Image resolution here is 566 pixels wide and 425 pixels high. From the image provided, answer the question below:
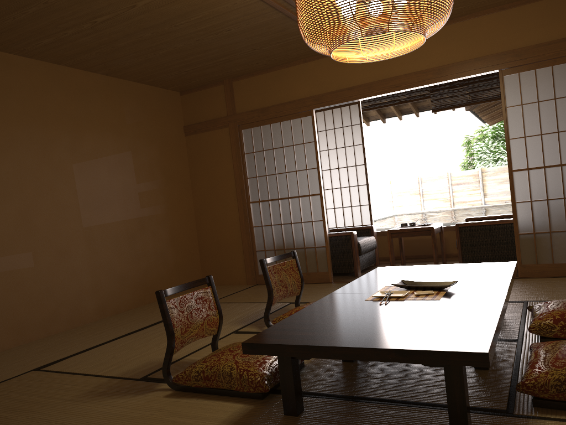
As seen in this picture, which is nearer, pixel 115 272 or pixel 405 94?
pixel 115 272

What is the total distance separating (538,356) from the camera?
2.14 metres

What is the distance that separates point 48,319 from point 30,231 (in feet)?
2.62

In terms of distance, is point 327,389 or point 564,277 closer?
point 327,389

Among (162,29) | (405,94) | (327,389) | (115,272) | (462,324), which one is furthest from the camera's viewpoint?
(405,94)

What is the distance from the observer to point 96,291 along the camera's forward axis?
4.86 meters

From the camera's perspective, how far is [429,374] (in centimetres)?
246

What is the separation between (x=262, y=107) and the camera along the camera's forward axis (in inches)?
225

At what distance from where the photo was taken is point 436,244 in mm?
5479

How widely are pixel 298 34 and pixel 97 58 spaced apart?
1.91m

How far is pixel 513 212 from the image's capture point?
180 inches

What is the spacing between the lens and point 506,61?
447cm

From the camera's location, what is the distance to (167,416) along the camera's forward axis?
2.31 metres

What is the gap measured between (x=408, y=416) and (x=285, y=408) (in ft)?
1.73

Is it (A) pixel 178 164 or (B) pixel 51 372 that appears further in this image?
(A) pixel 178 164

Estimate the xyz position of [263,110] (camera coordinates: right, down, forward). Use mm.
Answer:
(-228, -1292, 5691)

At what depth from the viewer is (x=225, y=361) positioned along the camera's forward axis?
8.28ft

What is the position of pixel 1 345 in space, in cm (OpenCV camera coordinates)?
(-229, 100, 399)

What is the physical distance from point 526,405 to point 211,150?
15.7ft

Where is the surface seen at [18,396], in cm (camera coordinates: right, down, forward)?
(-153, 101, 283)

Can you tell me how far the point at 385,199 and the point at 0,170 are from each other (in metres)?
10.3

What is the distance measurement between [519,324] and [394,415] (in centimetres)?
150

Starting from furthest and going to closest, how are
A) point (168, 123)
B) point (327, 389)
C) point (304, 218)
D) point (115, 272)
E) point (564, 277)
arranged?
1. point (304, 218)
2. point (168, 123)
3. point (115, 272)
4. point (564, 277)
5. point (327, 389)
